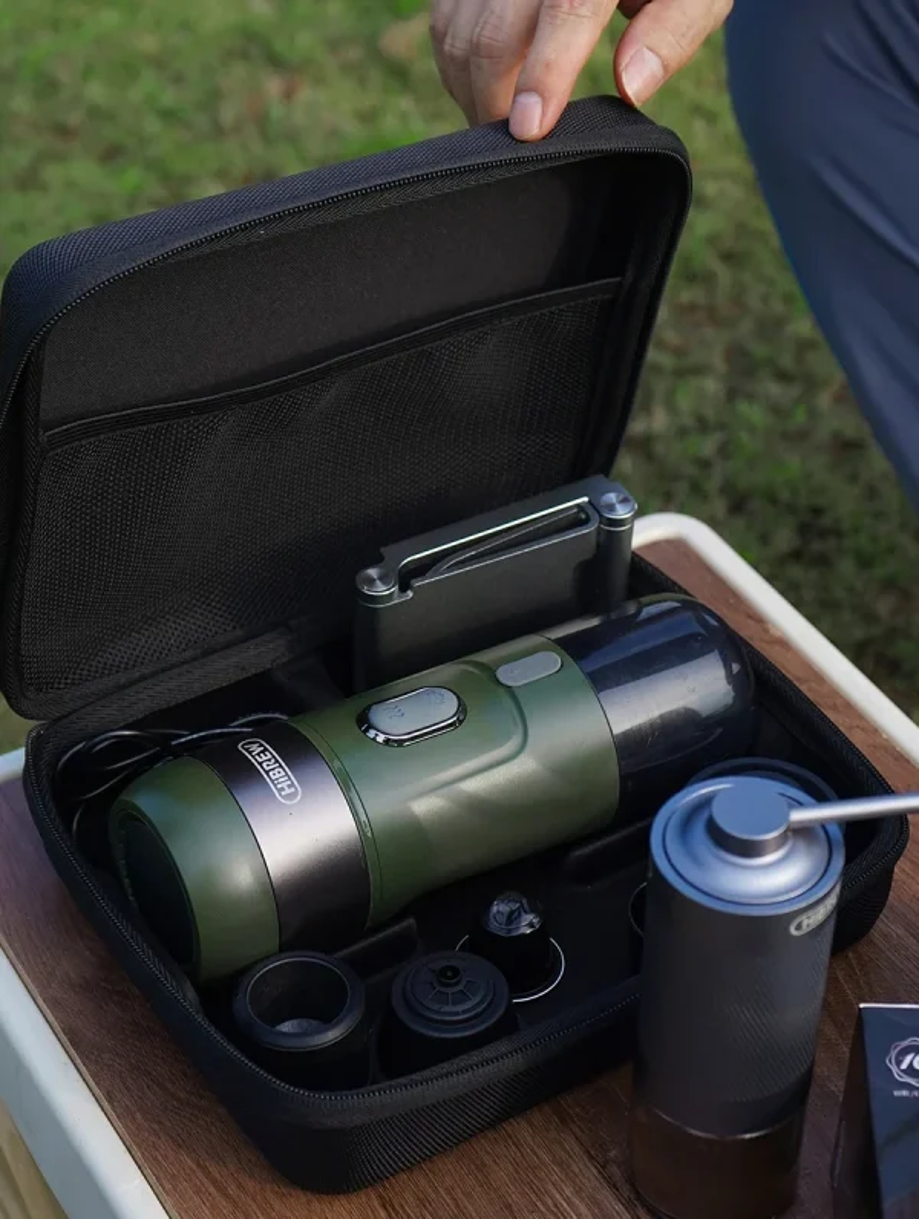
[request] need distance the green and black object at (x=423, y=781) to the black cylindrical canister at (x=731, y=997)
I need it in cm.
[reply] around 16.8 centimetres
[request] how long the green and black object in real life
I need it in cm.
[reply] around 22.4 centimetres
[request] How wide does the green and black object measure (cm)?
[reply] around 7.0 centimetres
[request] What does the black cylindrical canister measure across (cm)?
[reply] around 5.1 centimetres
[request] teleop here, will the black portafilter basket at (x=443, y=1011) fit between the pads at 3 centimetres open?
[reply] no
